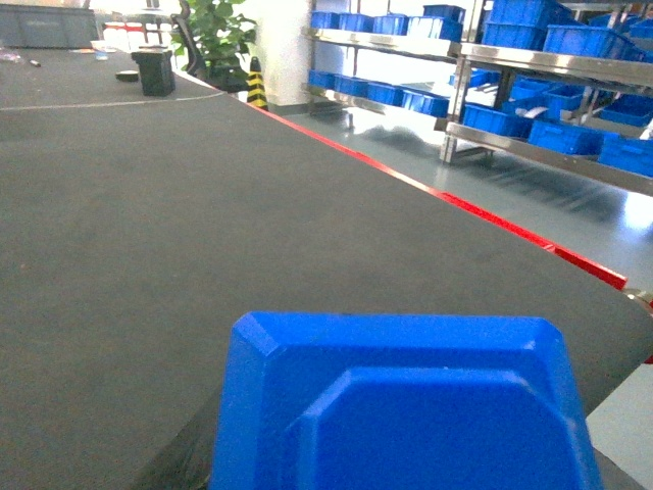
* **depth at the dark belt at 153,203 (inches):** 26.2
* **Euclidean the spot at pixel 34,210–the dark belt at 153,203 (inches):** 6.6
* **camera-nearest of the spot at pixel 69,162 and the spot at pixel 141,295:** spot at pixel 141,295
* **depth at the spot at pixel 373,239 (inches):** 23.5
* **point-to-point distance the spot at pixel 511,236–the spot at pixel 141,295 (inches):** 20.3
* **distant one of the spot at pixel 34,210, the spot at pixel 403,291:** spot at pixel 34,210
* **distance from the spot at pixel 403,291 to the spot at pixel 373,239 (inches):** 5.2
